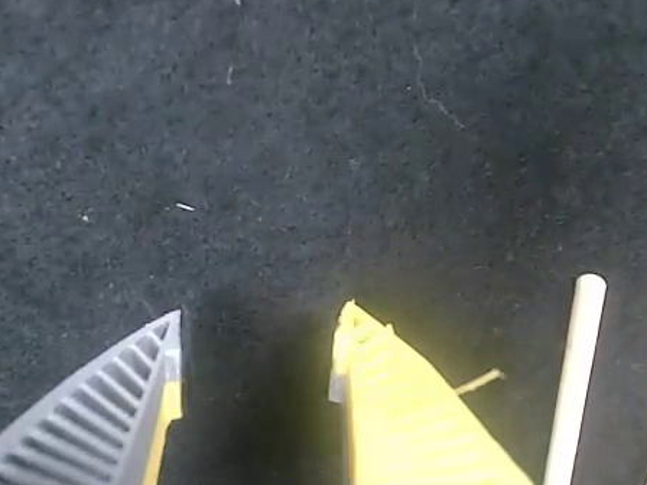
For the spot at pixel (595,19) and the spot at pixel (39,23), how much farther from the camera is the first? Answer: 2.1 centimeters
Depth to the spot at pixel (149,277), please. Answer: 12.8 centimeters
Give the 3D distance separating the spot at pixel (377,84) and the spot at pixel (239,228). Answer: 3.8 centimeters
Depth to the spot at pixel (239,228), please. Answer: 12.9 centimeters
Say how far the spot at pixel (149,277) is from the spot at pixel (351,282). Answer: 4.1 centimeters
What's the distance to the spot at pixel (377,84) from the camera position? Answer: 12.6 centimeters
Range to the spot at pixel (351,282)? Answer: 13.7 centimeters
Estimate how far from the lens the spot at pixel (295,376) is. Answer: 14.1 centimeters
